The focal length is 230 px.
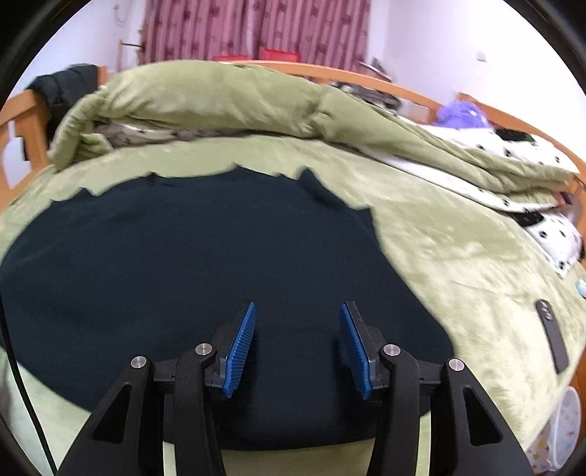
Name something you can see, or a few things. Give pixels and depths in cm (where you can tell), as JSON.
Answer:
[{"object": "blanket", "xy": [457, 256], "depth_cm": 26.8}, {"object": "bunched green quilt", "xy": [219, 102], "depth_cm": 46.1}, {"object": "dark remote", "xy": [552, 335]}]

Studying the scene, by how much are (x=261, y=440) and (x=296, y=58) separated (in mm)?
2321

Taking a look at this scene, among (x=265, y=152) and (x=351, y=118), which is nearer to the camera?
(x=265, y=152)

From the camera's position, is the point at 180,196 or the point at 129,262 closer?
the point at 129,262

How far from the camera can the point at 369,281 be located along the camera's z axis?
0.600ft

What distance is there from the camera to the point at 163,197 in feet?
0.88

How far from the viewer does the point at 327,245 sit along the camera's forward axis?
0.720 ft

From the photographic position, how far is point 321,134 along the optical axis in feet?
1.94

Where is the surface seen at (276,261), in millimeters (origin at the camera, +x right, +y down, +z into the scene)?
(-18, 10, 196)

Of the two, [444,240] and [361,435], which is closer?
[361,435]

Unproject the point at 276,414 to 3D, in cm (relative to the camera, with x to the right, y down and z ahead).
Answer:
(-1.1, 8.7, 9.6)

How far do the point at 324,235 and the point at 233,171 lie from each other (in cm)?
20.0

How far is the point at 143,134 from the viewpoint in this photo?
1.555ft

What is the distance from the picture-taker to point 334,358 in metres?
0.13

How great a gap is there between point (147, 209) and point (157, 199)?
0.03 meters

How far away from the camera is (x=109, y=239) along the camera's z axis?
190mm

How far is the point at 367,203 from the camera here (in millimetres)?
343

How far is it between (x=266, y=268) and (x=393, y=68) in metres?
2.35
